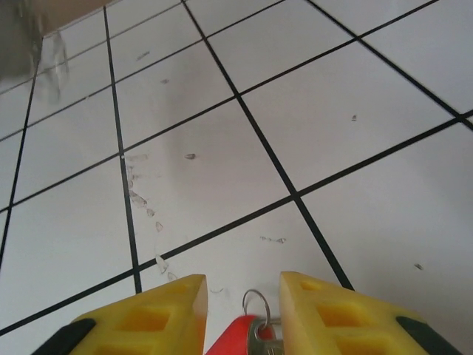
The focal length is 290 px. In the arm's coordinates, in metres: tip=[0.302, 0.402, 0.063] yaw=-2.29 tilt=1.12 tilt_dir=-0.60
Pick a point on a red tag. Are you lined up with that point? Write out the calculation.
Red tag: at (232, 343)
Where the gripper would land if lowered vertically: (269, 319)
Offset right in the picture ~ -0.017 m
Offset up in the picture ~ -0.010 m
Picture right, in the arm's axes = (cos(yaw), sin(yaw)) = (cos(-2.29), sin(-2.29)) = (-0.659, -0.752)
Picture up, in the arm's axes = (-sin(yaw), cos(yaw)) = (0.752, -0.659)
Move = offset right * picture right + offset up * picture up = -0.017 * (-0.659, -0.752) + (-0.010) * (0.752, -0.659) = (0.004, 0.019) m
Target = tip + move = (0.302, 0.402) + (0.004, 0.019) = (0.306, 0.421) m
Distance to move = sqrt(0.004**2 + 0.019**2) = 0.019 m
Lined up (within 0.02 m)? 0.019 < 0.02, so yes
